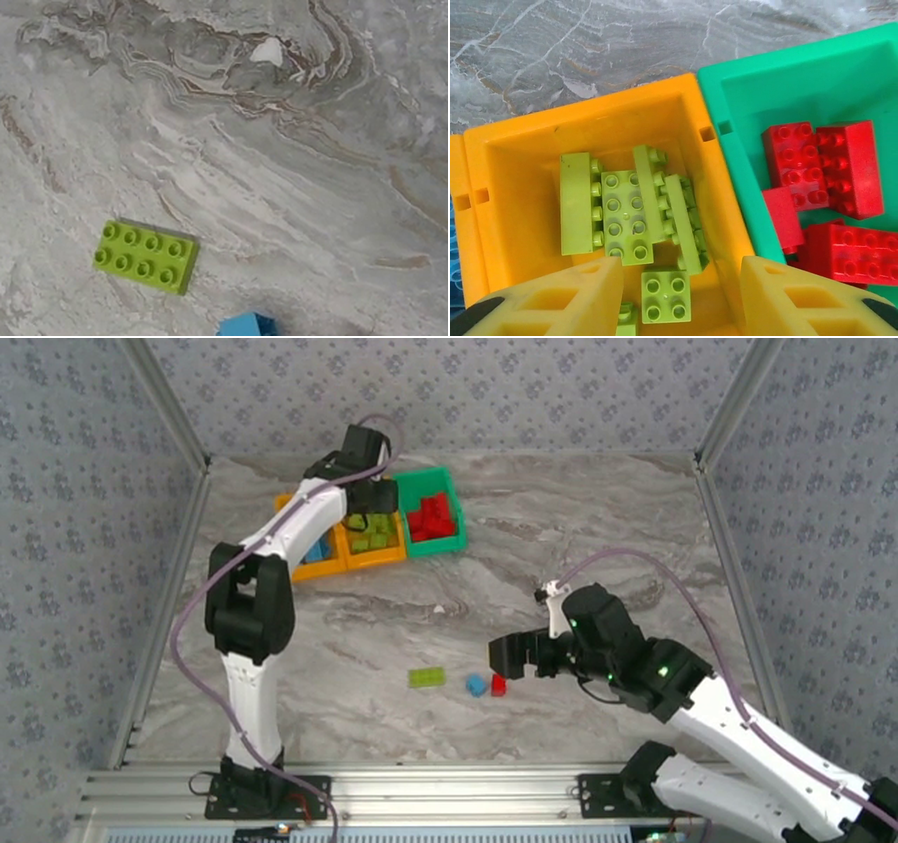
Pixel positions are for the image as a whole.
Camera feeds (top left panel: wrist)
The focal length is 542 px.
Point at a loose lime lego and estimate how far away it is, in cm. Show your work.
Location: (145, 257)
Endpoints: (138, 281), (155, 228)
Apparent span = √((155 − 138)² + (281 − 228)²) = 56 px
Physical span ≈ 3.3 cm
Depth = focal length × physical span / apparent span = 542 × 3.3 / 56 = 31.9 cm
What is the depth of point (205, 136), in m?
0.333
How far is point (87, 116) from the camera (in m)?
0.384
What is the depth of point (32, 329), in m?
0.358
